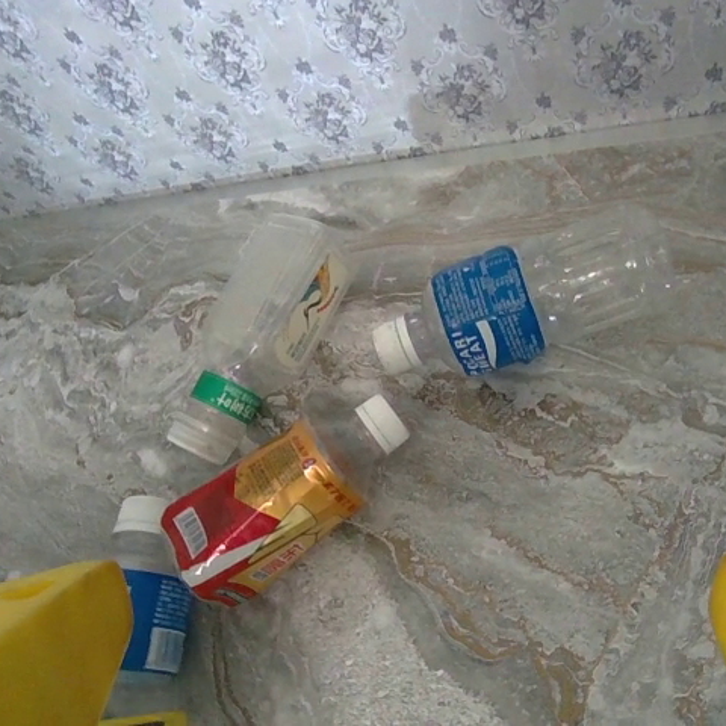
If you pan a magnifier downward starting at the photo's top edge, which of the green-capped bottle @ (x=269, y=325) or the red-orange labelled bottle @ (x=269, y=515) does it pass over first?
=> the green-capped bottle
Reading the camera's view from left to right, is the gripper reached before the green-capped bottle @ (x=269, y=325)?
=> no
